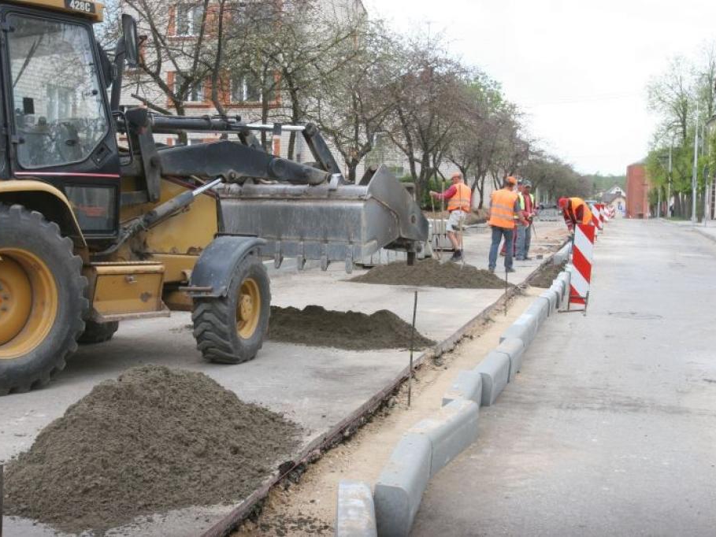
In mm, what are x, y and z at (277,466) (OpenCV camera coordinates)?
(-427, 1053, 4713)

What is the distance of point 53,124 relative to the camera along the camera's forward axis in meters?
6.67

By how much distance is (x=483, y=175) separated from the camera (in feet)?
177

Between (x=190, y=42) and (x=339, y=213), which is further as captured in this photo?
(x=190, y=42)

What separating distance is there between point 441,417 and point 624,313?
7.70 meters

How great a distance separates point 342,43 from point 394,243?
11670mm

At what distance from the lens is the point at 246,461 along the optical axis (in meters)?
4.71

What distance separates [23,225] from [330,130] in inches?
586

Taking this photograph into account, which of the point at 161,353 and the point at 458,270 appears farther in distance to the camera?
the point at 458,270

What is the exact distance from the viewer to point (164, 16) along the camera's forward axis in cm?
1668

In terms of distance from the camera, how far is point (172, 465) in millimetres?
4436

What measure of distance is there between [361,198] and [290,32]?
9.75 metres

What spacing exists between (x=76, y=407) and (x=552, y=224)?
175ft

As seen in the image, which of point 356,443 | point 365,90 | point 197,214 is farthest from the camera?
point 365,90

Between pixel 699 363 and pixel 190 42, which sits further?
pixel 190 42

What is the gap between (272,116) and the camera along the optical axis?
21.2 meters

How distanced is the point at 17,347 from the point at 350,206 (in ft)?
12.2

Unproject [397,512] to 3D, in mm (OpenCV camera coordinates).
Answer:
(179, 1113, 4042)

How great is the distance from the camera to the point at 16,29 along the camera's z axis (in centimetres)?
638

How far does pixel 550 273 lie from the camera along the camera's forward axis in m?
18.3

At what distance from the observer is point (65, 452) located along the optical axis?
4246mm

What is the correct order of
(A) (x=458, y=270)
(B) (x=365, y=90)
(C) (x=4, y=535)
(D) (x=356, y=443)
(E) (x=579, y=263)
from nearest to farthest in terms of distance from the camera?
(C) (x=4, y=535) → (D) (x=356, y=443) → (E) (x=579, y=263) → (A) (x=458, y=270) → (B) (x=365, y=90)

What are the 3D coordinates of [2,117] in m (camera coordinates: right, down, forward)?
(-2.51, -1.07, 6.23)
